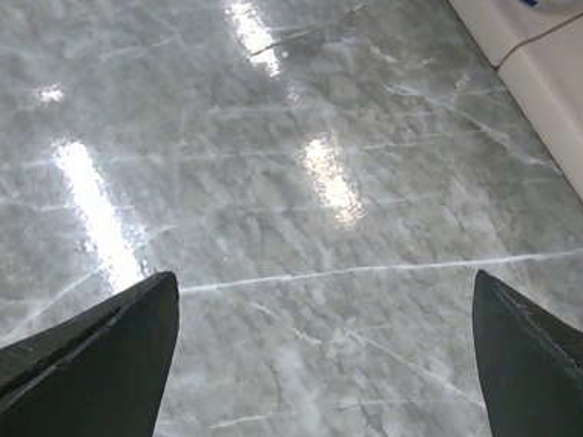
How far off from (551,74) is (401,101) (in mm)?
90

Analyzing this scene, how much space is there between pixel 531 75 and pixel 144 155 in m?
0.23

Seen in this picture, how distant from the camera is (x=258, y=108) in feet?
1.23

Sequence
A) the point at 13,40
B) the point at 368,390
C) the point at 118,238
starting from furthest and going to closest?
the point at 13,40 > the point at 118,238 > the point at 368,390

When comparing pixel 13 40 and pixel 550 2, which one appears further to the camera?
pixel 13 40

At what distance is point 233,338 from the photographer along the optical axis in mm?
346

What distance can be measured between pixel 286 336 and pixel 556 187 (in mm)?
184

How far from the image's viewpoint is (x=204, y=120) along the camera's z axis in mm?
374

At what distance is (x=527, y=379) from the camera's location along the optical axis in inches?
3.92

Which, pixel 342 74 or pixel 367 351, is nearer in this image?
pixel 367 351

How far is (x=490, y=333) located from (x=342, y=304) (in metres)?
0.22

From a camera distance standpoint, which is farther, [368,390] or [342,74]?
[342,74]

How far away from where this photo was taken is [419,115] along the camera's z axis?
1.201 feet

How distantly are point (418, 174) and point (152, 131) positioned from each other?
163mm

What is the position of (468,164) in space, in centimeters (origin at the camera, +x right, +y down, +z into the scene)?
(10.7, -3.3, 35.8)

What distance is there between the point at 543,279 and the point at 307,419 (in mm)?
158

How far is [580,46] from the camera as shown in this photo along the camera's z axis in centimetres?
34.2

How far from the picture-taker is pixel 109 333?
0.363ft

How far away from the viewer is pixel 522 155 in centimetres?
35.7

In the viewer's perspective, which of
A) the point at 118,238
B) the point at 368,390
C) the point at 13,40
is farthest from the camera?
the point at 13,40

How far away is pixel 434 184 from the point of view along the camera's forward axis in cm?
35.7

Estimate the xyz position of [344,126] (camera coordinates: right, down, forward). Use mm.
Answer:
(33, -56, 368)

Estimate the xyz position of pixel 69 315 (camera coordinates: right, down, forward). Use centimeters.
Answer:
(-12.6, 5.5, 35.5)
